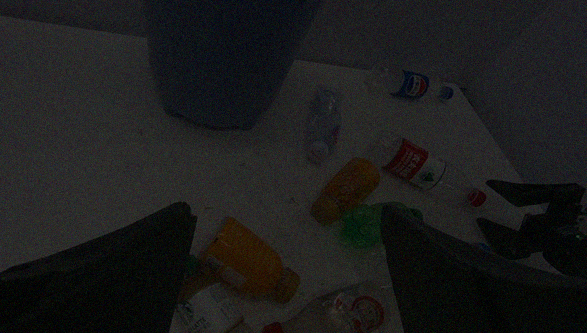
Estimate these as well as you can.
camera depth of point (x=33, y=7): 20.2 inches
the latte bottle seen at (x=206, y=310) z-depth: 12.4 inches
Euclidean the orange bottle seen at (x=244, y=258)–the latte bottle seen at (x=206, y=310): 2.5 inches
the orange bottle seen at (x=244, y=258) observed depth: 13.8 inches
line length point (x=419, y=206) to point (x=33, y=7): 28.3 inches
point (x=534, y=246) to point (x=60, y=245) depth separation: 5.5 inches
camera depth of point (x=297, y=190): 19.8 inches
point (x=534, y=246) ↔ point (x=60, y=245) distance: 25.8 inches
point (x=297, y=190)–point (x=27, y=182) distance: 13.7 inches
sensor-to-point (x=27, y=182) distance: 14.9 inches
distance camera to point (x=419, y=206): 22.4 inches
